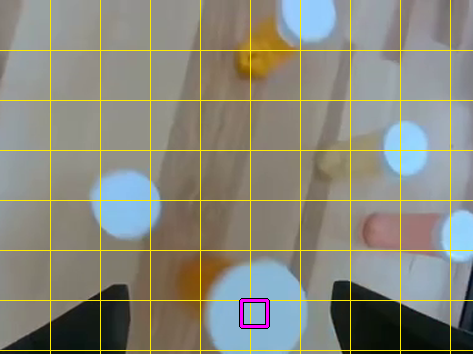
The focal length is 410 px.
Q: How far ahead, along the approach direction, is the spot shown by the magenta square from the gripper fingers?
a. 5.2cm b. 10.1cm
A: a. 5.2cm
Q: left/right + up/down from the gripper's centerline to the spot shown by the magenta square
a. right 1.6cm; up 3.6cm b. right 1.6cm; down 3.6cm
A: b. right 1.6cm; down 3.6cm
